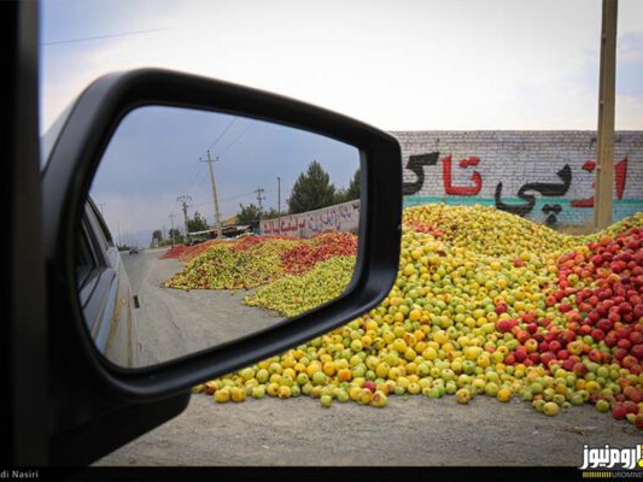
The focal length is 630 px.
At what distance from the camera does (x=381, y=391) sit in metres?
4.67

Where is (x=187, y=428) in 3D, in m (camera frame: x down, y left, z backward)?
(1.22, 0.87, -4.11)

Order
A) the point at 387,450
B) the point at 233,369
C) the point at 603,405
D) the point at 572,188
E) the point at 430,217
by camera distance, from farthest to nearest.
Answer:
the point at 572,188
the point at 430,217
the point at 603,405
the point at 387,450
the point at 233,369

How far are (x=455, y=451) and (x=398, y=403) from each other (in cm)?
89

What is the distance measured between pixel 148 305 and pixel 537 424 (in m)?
3.74

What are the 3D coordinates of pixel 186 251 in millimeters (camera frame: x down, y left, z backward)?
(17, 222, -1035)

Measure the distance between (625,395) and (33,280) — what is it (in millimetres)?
4750

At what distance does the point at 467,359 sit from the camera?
17.2 ft

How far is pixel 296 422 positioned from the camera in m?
4.18

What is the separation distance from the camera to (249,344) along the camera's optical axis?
1038mm

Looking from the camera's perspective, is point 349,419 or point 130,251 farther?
point 349,419

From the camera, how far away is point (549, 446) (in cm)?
378

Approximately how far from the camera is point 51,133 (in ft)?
2.57

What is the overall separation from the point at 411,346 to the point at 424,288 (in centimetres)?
92

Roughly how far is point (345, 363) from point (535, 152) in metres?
14.5

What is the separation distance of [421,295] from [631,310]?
5.90ft

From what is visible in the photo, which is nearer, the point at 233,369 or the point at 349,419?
the point at 233,369

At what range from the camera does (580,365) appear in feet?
15.6

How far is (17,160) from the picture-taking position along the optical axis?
550mm

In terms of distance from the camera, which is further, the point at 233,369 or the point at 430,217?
the point at 430,217

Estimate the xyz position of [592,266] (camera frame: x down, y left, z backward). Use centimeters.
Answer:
(25, -262, -616)

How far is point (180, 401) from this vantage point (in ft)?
3.25

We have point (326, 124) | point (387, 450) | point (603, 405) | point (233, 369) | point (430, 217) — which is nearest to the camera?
point (233, 369)
